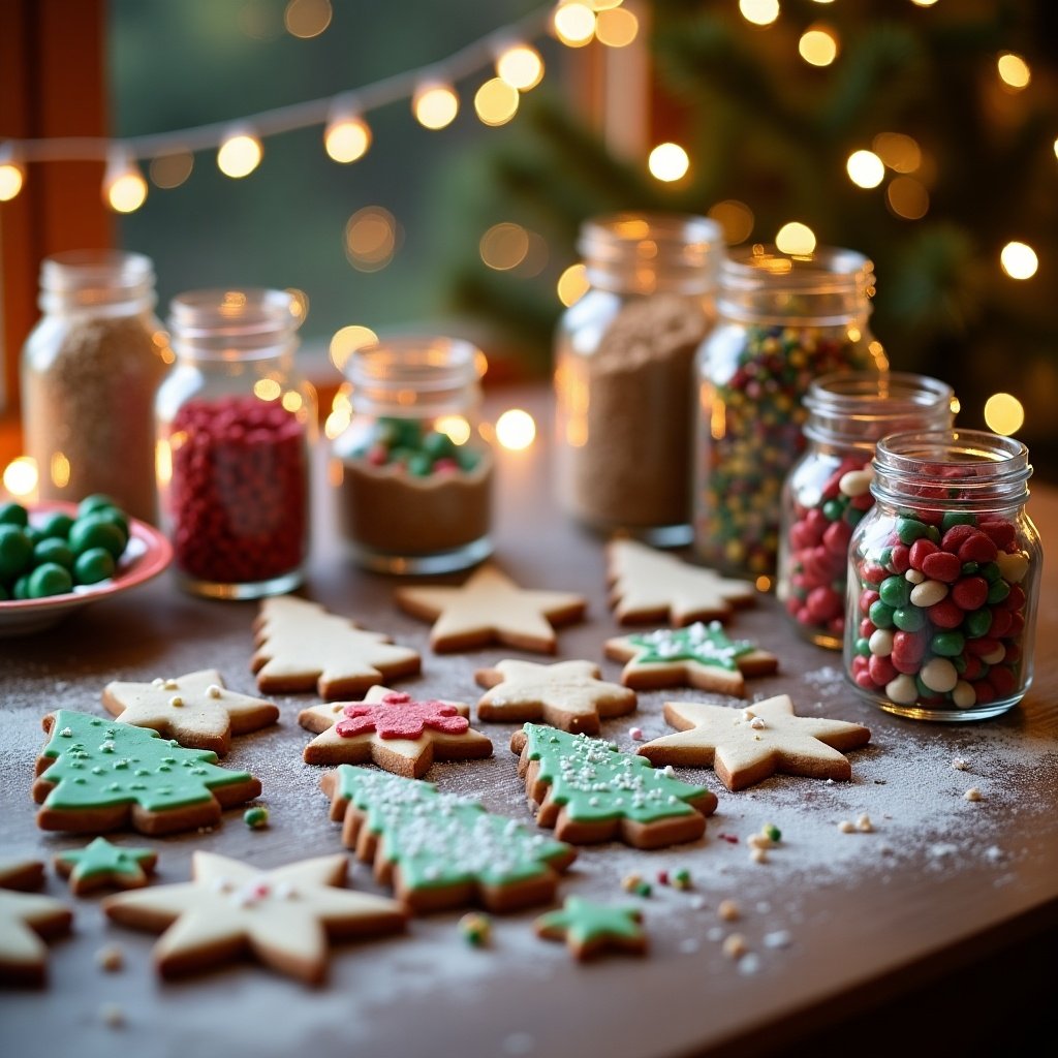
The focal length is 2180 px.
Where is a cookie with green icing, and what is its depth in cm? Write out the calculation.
Location: (441, 844)
Edges: (320, 785), (556, 887)
Span in the image = √((556 − 320)² + (887 − 785)²) = 257 px
Real span ≈ 8.2 cm
Distance = focal length × real span / span in the image = 2180 × 8.2 / 257 = 69.6 cm
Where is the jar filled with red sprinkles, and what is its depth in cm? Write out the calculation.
Location: (236, 442)
Edges: (234, 290), (238, 597)
Span in the image = √((238 − 234)² + (597 − 290)²) = 307 px
Real span ≈ 12.7 cm
Distance = focal length × real span / span in the image = 2180 × 12.7 / 307 = 90.2 cm
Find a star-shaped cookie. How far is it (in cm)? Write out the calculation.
Location: (255, 915)
Edges: (112, 918), (403, 913)
Span in the image = √((403 − 112)² + (918 − 913)²) = 291 px
Real span ≈ 8.9 cm
Distance = focal length × real span / span in the image = 2180 × 8.9 / 291 = 66.7 cm
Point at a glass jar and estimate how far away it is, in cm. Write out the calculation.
Location: (770, 391)
Edges: (716, 568), (811, 254)
Span in the image = √((811 − 716)² + (568 − 254)²) = 328 px
Real span ≈ 13.5 cm
Distance = focal length × real span / span in the image = 2180 × 13.5 / 328 = 89.7 cm
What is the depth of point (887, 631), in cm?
77.9
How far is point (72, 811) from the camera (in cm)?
71.1
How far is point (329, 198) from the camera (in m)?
1.275
